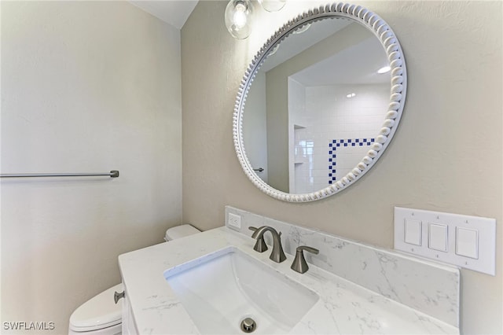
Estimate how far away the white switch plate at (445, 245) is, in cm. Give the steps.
Edges: (393, 234), (495, 247)
Actual size ≈ 22.3 cm
Size in pixels = √((495 - 393)² + (247 - 234)²) = 103 px
Focal length ≈ 200 px
Depth = focal length × actual size / size in pixels = 200 × 22.3 / 103 = 43.3 cm
